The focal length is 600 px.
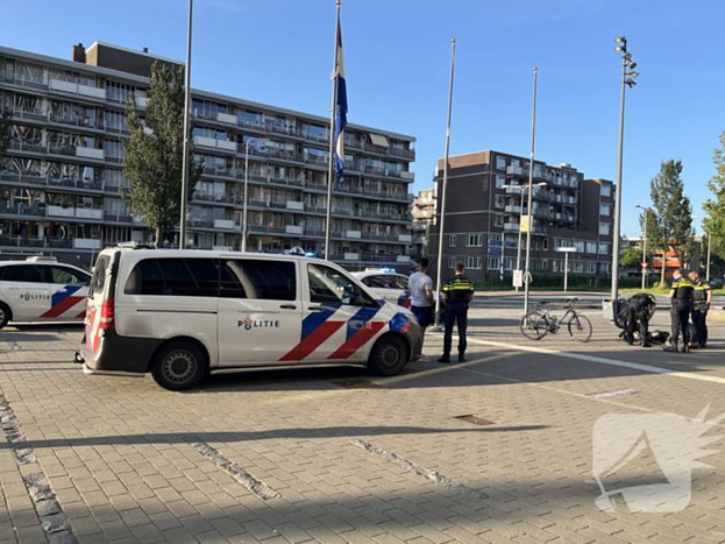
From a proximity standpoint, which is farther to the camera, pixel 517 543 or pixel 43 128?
pixel 43 128

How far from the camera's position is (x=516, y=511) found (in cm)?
417

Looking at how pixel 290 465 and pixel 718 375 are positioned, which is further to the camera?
pixel 718 375

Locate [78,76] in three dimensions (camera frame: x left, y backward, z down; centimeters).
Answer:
(2350, -4983, -1618)

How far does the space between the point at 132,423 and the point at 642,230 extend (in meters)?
69.1

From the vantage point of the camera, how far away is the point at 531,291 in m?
56.3

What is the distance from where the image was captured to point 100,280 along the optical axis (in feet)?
26.3

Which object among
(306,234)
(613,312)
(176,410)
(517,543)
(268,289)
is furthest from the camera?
(306,234)

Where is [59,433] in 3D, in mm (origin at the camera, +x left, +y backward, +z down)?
(2856, -5686, 1527)

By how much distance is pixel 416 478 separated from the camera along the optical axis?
15.7 ft

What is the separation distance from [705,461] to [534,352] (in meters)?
7.21

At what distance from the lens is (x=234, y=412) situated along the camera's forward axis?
673 cm

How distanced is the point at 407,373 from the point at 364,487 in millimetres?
5239

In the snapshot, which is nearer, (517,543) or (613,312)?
(517,543)

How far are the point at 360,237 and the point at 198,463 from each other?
6462 centimetres

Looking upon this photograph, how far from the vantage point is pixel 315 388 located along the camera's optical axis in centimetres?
830

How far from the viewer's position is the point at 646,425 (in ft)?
22.1

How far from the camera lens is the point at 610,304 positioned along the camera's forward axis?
1761 cm

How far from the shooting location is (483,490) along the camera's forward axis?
15.0 ft

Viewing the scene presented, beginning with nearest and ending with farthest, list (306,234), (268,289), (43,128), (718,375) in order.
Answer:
(268,289), (718,375), (43,128), (306,234)

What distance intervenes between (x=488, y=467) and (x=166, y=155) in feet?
97.2

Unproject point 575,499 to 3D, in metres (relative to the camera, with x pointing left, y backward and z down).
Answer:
(-1.58, -4.44, 1.68)

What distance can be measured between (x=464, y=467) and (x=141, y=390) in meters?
4.58
